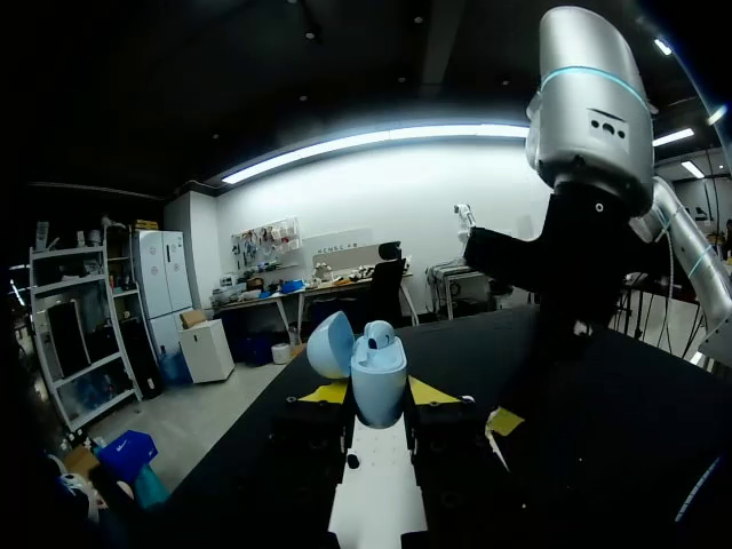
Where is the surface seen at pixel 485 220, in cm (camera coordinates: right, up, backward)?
(137.0, 90.5, -293.4)

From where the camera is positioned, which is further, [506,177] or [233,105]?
[506,177]

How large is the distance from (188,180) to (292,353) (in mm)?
2977

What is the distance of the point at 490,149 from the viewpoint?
2835mm

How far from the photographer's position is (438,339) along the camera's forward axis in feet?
1.709

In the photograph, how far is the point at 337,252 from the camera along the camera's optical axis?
308.6 centimetres

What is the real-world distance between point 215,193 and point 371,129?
2.719 metres

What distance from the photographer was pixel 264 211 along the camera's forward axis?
3.101 metres

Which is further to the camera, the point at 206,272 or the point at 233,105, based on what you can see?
the point at 206,272

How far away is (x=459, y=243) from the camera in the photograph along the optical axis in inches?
117.57

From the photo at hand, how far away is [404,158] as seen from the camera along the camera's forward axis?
2958 millimetres

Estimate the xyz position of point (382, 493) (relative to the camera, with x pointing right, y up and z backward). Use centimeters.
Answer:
(0.0, -17.3, -14.9)

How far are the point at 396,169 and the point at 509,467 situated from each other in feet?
10.922

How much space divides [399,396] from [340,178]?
3.362m

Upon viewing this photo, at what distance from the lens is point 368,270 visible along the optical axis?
2.817 meters

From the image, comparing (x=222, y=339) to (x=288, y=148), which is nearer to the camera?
(x=222, y=339)

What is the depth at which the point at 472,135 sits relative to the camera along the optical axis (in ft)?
9.104

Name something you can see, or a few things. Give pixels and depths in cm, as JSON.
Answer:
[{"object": "earbud case", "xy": [378, 379], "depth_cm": 9.0}]
